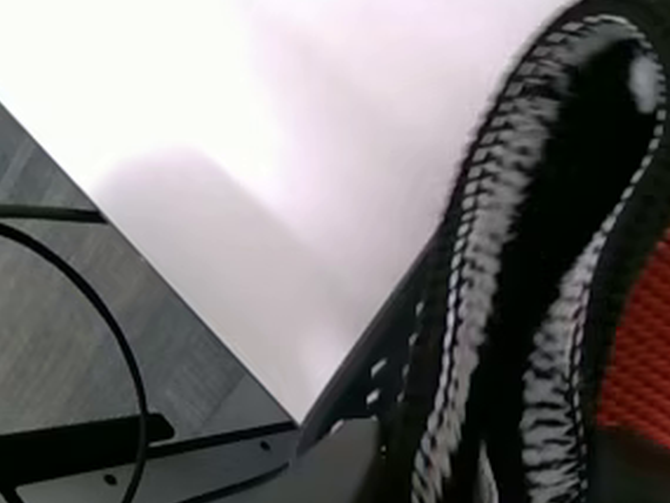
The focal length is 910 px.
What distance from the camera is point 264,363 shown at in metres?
0.357

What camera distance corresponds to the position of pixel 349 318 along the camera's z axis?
0.342 metres

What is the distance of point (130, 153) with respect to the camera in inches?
15.75

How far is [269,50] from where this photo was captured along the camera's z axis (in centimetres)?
36.7

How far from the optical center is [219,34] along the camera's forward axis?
38.0 cm

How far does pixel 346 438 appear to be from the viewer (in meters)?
0.098

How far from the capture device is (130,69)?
1.320 ft

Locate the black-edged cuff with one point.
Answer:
[544,339]

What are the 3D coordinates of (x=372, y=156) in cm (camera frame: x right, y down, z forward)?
(1.5, -3.5, 34.2)

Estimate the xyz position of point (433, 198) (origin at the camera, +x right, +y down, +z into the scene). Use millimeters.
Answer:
(36, -19, 329)

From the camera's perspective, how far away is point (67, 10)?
0.422 metres
